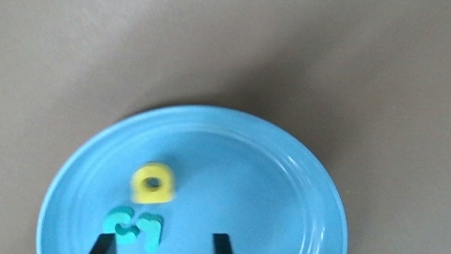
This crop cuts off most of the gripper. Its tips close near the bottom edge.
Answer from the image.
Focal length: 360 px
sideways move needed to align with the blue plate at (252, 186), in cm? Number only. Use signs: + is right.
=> 5.4
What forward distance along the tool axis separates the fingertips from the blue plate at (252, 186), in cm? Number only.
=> 7.7
